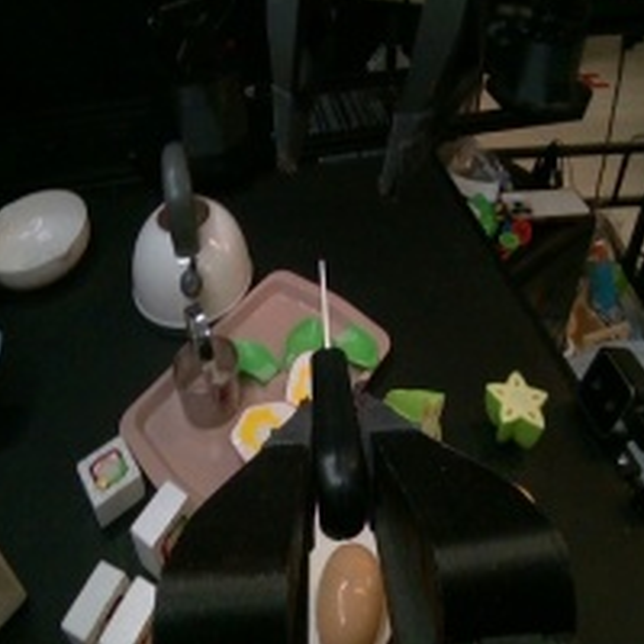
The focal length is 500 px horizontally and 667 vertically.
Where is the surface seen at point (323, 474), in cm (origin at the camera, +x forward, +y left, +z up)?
(10.9, 0.0, -2.5)

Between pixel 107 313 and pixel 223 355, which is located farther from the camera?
pixel 107 313

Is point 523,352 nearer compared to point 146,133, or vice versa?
point 523,352

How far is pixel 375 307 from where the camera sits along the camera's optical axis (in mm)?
523

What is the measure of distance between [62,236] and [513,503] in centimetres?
59.6

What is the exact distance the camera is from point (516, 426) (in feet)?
1.317

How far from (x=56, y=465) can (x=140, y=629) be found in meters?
0.166

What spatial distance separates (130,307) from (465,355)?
1.125 ft

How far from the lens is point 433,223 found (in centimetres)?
61.7

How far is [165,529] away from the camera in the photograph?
33.2 centimetres

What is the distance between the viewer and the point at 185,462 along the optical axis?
1.330 feet

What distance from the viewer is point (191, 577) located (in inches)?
2.84

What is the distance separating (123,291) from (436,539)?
1.708 ft

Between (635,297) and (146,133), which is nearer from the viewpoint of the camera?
(146,133)

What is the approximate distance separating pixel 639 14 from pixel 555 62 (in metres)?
0.348

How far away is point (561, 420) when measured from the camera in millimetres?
434

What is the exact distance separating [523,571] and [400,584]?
0.042 meters

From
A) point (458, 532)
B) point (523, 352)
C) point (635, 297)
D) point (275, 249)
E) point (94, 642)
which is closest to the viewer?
point (458, 532)

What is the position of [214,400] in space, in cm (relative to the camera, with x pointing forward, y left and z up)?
(41.3, 8.9, -4.9)

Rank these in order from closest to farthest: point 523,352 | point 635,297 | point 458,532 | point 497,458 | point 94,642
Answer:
point 458,532
point 94,642
point 497,458
point 523,352
point 635,297

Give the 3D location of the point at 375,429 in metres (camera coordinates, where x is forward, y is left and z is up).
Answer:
(0.115, -0.012, -0.019)

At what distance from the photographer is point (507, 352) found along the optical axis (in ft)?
1.589

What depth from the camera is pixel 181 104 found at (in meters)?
0.634
